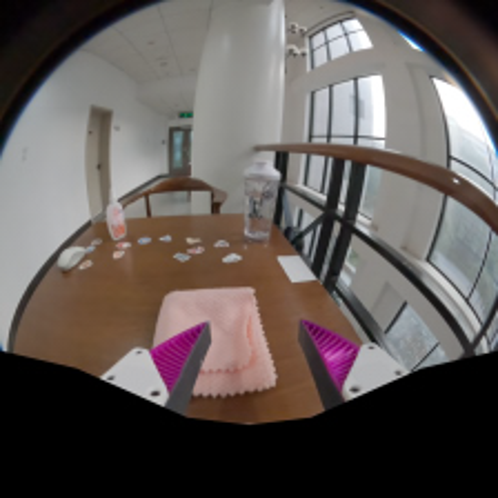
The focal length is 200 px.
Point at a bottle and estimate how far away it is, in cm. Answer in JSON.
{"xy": [261, 181], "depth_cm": 43.0}
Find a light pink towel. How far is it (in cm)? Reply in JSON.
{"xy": [236, 361], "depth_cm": 20.1}
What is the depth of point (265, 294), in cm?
34.0
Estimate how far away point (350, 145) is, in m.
0.40
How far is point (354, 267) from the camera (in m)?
3.27
